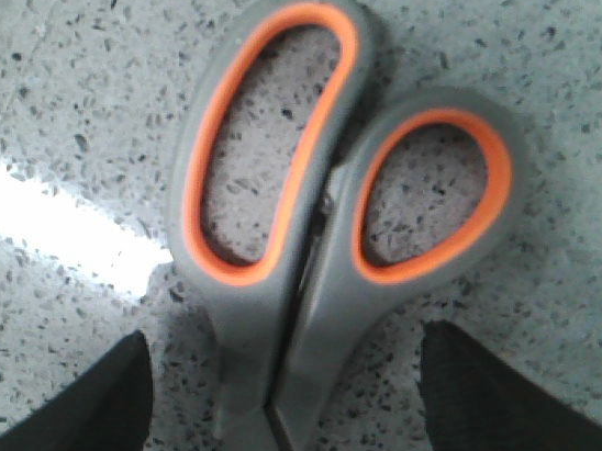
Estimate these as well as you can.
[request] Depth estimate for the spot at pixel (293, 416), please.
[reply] Depth: 12.7 centimetres.
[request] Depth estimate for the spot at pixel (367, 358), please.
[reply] Depth: 13.7 centimetres.
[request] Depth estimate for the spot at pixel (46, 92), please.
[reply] Depth: 12.8 centimetres.
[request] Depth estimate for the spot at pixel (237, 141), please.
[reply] Depth: 12.9 centimetres.
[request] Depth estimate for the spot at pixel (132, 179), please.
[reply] Depth: 13.0 centimetres.
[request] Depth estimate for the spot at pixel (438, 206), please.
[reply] Depth: 13.2 centimetres.
